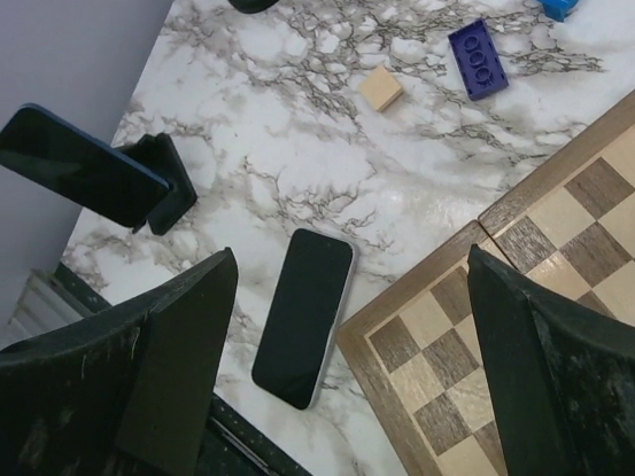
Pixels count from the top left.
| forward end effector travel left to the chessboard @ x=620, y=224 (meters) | 0.087 |
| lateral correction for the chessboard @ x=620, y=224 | right |
